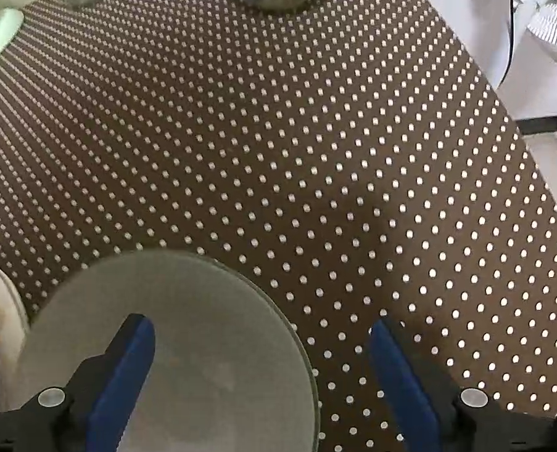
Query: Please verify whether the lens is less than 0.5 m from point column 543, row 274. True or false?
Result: true
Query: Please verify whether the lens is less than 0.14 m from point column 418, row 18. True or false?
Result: false
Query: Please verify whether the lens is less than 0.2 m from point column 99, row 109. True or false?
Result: false
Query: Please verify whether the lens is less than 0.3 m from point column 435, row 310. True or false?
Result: true
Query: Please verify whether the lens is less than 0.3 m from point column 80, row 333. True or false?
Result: true
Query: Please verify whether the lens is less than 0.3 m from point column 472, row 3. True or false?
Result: false
